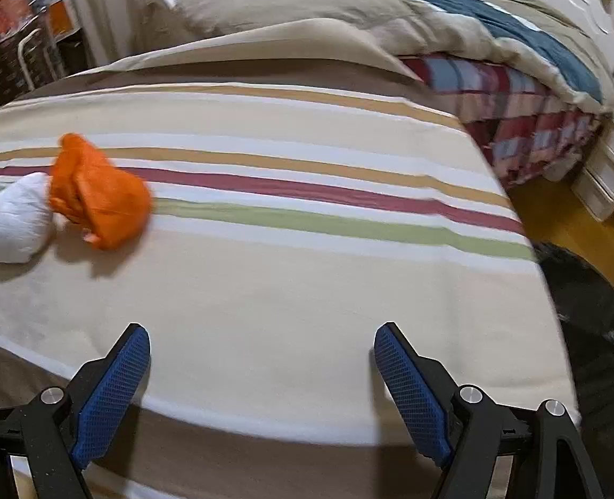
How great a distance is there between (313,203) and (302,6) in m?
0.30

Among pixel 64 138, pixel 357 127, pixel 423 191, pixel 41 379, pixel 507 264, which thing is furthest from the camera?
pixel 357 127

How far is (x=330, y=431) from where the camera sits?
4.03 inches

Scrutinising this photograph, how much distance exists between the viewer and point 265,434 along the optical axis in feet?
0.33

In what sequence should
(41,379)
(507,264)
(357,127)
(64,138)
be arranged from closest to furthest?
(41,379) < (64,138) < (507,264) < (357,127)

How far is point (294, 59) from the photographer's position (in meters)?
0.25

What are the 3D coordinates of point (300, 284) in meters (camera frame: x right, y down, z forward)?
(-0.003, 0.014, 0.138)

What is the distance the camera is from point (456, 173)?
0.20 metres

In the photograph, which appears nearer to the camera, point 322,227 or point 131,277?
point 131,277

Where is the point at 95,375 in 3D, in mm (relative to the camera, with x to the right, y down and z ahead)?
(-59, 37, 74)

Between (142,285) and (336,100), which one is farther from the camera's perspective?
(336,100)

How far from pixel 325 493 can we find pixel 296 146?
18.1cm

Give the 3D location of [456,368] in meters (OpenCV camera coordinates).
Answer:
(0.062, 0.048, 0.119)

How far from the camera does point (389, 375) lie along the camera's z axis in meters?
0.10

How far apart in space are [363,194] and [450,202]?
0.05 meters

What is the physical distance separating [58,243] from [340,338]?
14.8 cm

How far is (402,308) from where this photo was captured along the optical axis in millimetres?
135

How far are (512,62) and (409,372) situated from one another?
65.5 cm

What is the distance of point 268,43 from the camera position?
0.24 metres

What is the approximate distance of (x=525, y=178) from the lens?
2.844 ft

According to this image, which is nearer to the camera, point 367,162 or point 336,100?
point 367,162

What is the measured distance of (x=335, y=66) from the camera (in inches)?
9.97

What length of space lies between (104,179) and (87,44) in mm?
1811
